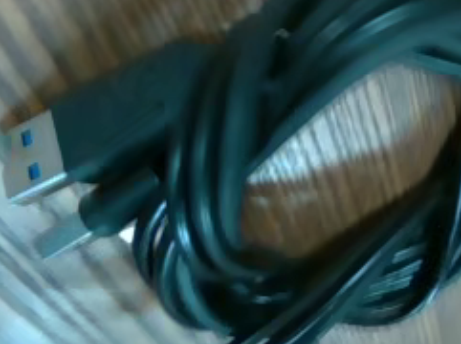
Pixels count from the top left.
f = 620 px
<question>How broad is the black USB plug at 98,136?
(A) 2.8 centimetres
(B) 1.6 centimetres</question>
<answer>(B) 1.6 centimetres</answer>
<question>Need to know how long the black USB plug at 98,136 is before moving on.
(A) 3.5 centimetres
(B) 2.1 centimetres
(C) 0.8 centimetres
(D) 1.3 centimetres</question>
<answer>(A) 3.5 centimetres</answer>
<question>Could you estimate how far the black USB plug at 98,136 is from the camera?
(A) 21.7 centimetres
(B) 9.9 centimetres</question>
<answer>(B) 9.9 centimetres</answer>
